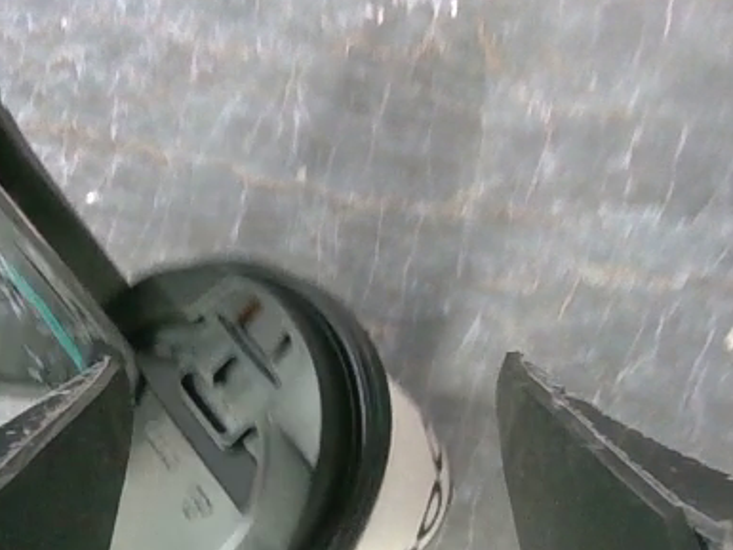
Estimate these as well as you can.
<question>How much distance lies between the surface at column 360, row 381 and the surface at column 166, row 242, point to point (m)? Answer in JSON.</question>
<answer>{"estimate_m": 0.195}</answer>
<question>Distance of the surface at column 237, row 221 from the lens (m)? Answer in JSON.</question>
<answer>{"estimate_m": 0.339}</answer>
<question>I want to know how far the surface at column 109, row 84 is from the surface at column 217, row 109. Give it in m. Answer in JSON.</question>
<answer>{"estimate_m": 0.067}</answer>
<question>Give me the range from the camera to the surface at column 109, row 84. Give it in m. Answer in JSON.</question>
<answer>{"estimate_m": 0.389}</answer>
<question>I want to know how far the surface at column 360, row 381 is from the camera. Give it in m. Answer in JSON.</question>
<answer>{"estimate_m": 0.177}</answer>
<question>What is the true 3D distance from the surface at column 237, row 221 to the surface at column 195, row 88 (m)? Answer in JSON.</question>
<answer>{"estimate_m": 0.073}</answer>
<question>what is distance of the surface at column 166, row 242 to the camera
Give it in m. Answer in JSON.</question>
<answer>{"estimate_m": 0.349}</answer>
